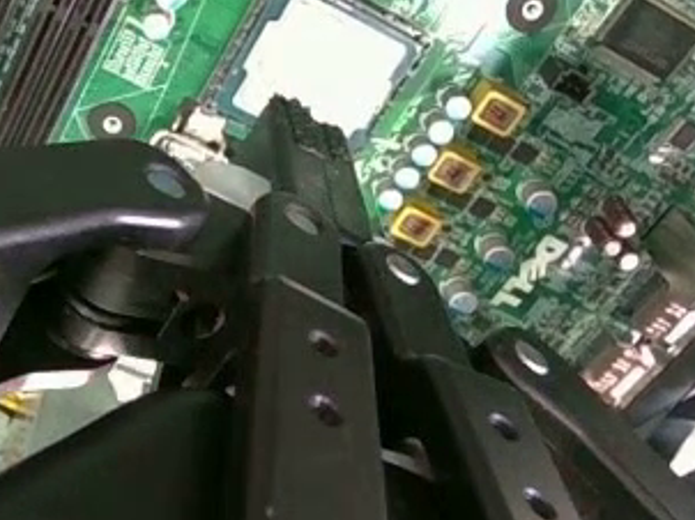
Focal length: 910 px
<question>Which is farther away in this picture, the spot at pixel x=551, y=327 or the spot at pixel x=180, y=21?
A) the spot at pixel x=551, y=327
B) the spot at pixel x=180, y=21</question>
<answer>A) the spot at pixel x=551, y=327</answer>
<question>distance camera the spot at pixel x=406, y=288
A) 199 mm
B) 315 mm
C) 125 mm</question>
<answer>C) 125 mm</answer>
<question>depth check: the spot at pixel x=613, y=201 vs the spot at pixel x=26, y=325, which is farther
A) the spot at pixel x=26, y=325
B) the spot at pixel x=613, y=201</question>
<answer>B) the spot at pixel x=613, y=201</answer>
